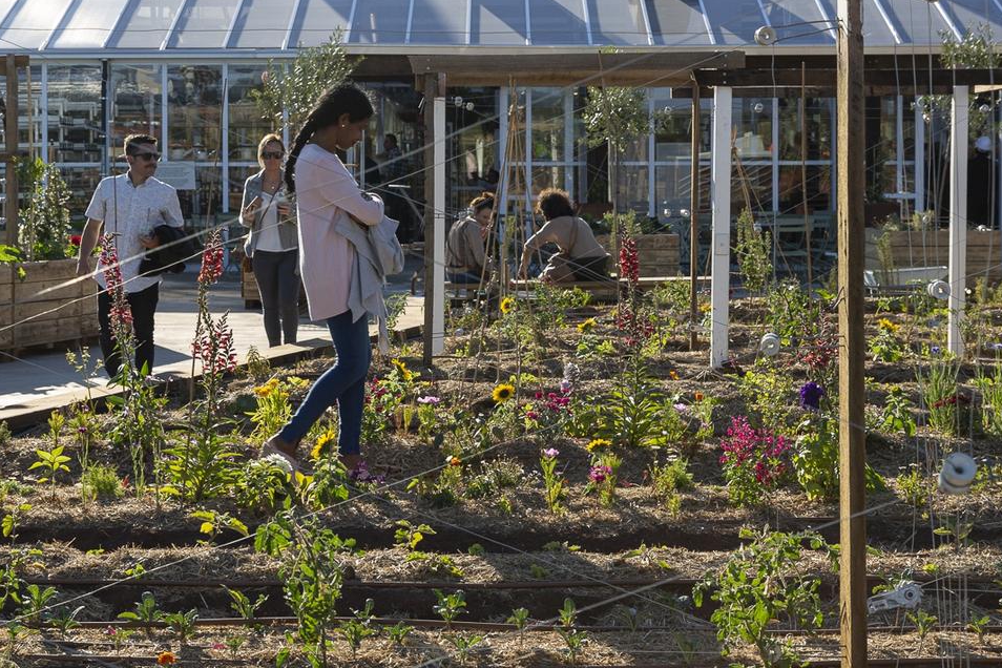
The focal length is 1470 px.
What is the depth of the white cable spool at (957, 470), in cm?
309.2
